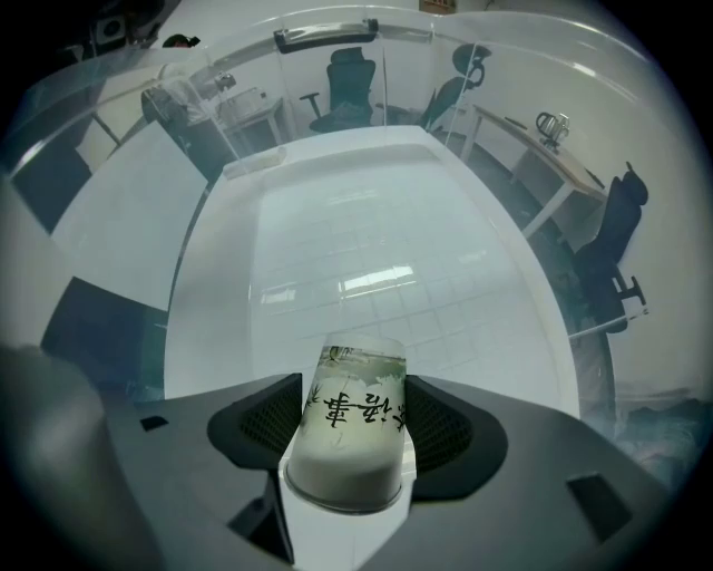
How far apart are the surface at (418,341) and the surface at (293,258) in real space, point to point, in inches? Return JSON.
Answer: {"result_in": 12.7}
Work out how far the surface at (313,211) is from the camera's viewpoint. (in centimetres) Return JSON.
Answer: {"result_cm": 42.1}
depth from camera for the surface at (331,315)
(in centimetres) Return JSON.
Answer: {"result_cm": 32.7}
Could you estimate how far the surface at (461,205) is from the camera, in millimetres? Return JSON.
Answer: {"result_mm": 397}
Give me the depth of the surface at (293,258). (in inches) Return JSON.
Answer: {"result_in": 14.8}
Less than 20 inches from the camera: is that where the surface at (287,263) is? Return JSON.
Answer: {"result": true}
